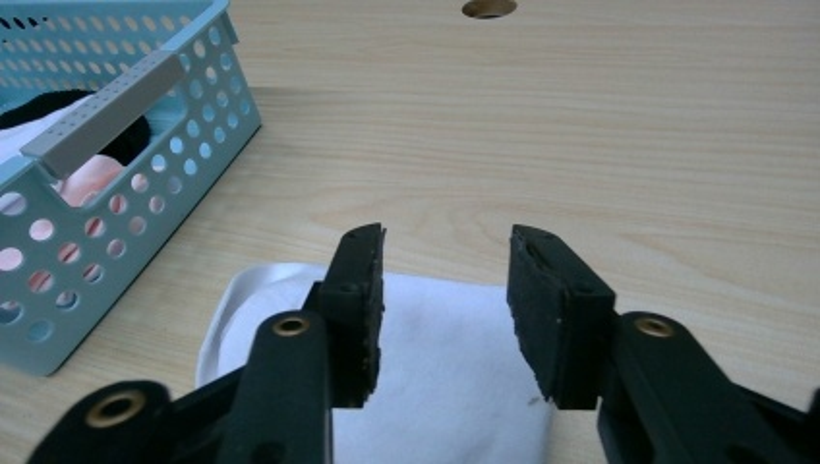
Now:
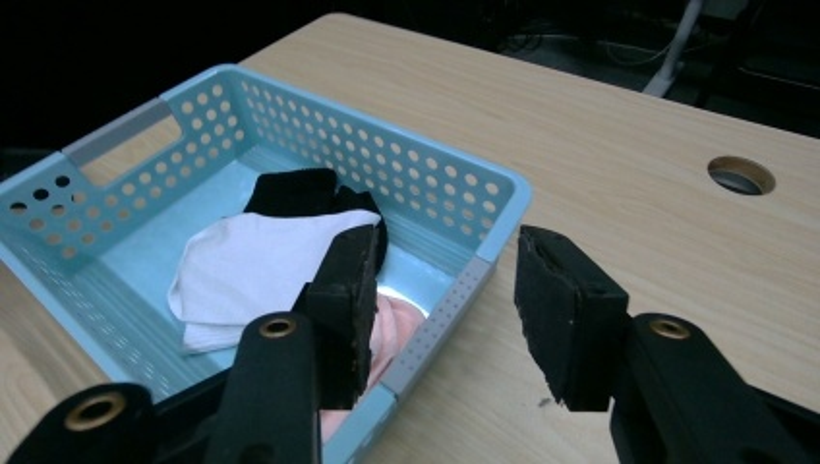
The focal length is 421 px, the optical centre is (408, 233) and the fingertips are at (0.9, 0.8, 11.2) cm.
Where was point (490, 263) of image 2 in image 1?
[172, 52]
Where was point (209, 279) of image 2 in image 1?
out of view
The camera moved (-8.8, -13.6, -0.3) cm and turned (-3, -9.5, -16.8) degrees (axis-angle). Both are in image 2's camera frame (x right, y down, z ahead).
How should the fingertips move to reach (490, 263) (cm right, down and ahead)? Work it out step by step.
Same point in image 1: (172, 52)
Lens distortion: small
Corrected for the turn = (172, 52) rotated by (3, 9.5, 16.8) degrees = (312, -11)
Disparity in y = -11 - 263 = -274 px
Pixels from centre = -11 - 233 = -244 px
Depth = (focal length · move down - pixels from centre · move ahead) / disparity = (421 · (-13.6) - (-244) · (-0.3)) / (-274) = (-5725.6 - 73.2) / (-274) = -5798.8 / (-274) = 21.2 cm
Right of the camera = (x - centre x) · depth / focal length = (490 - 408) · 21.2 / 421 = 4.1 cm
Down from the camera = (y - centre y) · depth / focal length = (263 - 233) · 21.2 / 421 = 1.5 cm
From the fingertips = (right, down, depth) - fingertips = (4.1, 1.5, 21.2) - (0.9, 0.8, 11.2) = (3.2, 0.7, 10.0) cm
Between the fingers? no
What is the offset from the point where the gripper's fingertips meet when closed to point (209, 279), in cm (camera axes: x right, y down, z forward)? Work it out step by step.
Same point in image 1: out of view, so can't triangulate
Depth by eye ≈ 28.0 cm
Right of the camera = (x - centre x) · depth / focal length = (209 - 408) · 28.0 / 421 = -13.2 cm
Down from the camera = (y - centre y) · depth / focal length = (279 - 233) · 28.0 / 421 = 3.1 cm
From the fingertips = (right, down, depth) - fingertips = (-13.2, 3.1, 28.0) - (0.9, 0.8, 11.2) = (-14.1, 2.3, 16.8) cm
Between the fingers? no
